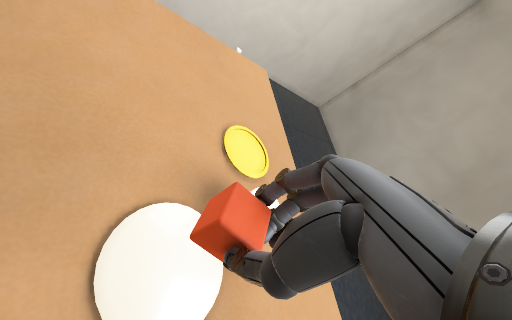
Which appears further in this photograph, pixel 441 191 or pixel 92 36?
pixel 441 191

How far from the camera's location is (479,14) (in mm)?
2050

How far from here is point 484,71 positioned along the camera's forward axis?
6.467 ft

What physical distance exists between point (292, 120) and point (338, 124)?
86.8 centimetres

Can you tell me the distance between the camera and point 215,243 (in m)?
0.137

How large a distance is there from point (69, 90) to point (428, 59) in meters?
3.007

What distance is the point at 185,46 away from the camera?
468mm

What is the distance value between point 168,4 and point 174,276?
187.4 centimetres

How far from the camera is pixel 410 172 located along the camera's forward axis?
2.257m

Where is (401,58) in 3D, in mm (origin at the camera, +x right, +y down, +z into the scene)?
(1630, -1137, 2467)

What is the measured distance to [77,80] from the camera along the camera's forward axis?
0.929ft

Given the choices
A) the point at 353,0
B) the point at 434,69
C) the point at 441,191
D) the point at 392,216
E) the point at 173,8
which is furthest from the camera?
the point at 434,69

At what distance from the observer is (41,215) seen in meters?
0.207

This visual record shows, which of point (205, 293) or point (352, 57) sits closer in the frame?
point (205, 293)

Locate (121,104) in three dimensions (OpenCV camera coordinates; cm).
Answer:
(-19.0, -7.8, 31.1)

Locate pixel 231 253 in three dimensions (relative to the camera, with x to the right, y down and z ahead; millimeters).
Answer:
(-14, 55, 129)

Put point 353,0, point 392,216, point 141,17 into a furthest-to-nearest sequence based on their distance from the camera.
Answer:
point 353,0 > point 141,17 > point 392,216

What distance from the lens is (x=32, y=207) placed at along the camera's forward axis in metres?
0.205

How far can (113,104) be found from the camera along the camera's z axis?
30.3 centimetres

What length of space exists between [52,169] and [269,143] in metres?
0.392

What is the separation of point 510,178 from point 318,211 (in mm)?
2644

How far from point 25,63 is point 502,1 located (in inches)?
127.96

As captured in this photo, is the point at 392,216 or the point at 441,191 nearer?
the point at 392,216
